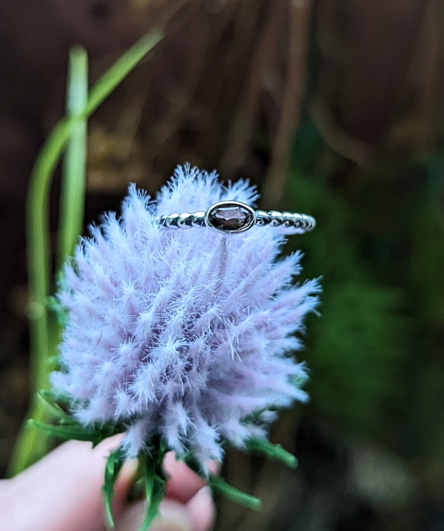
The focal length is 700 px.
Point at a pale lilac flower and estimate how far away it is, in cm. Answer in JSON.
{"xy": [182, 323], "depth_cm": 8.5}
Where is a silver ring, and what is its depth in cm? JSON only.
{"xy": [236, 219], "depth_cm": 8.2}
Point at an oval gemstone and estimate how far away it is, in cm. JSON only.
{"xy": [230, 217], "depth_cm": 8.2}
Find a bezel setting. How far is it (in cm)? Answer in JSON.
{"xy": [234, 207], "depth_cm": 8.1}
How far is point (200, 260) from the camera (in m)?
0.09
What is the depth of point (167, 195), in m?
0.09
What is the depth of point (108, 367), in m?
0.09
